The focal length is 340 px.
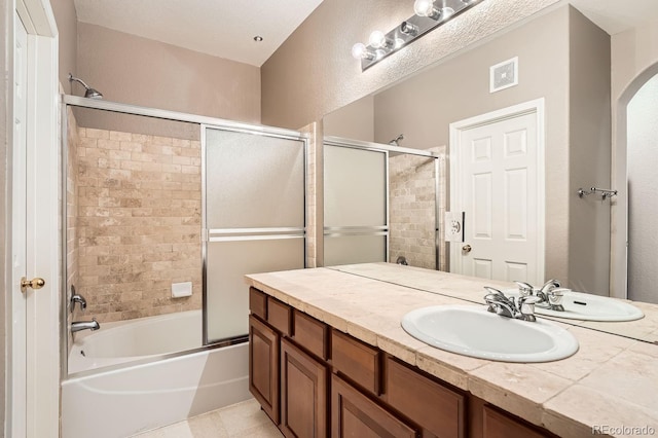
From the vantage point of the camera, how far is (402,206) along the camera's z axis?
1863mm

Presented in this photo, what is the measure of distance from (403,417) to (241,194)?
1.71 metres

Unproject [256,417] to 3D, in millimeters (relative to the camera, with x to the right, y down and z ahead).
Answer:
(-442, 1214, 2047)

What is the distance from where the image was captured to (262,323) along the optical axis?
1.82 meters

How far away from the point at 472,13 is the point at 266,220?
167cm

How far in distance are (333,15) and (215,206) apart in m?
1.55

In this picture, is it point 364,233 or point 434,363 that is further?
point 364,233

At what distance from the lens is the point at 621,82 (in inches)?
38.2

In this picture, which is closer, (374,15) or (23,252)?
(23,252)

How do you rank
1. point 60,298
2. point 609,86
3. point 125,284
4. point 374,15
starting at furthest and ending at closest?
point 125,284, point 374,15, point 60,298, point 609,86

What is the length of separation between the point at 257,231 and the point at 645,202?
6.42ft

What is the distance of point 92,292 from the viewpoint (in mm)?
2594

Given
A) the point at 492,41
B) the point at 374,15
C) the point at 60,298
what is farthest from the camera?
the point at 374,15

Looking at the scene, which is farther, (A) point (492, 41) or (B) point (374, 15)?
(B) point (374, 15)

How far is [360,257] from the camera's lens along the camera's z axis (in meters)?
2.22

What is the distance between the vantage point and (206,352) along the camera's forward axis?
84.0 inches

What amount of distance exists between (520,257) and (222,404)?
6.45 ft

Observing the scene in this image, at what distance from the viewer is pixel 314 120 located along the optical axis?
254 cm

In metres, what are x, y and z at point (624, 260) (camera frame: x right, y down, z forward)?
(0.87, 0.12, 0.99)

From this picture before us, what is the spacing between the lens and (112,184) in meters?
2.70

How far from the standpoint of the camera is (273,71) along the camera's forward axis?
313 cm

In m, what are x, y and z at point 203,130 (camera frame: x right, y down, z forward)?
(-0.81, -0.57, 2.15)

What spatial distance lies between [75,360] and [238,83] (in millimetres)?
2586
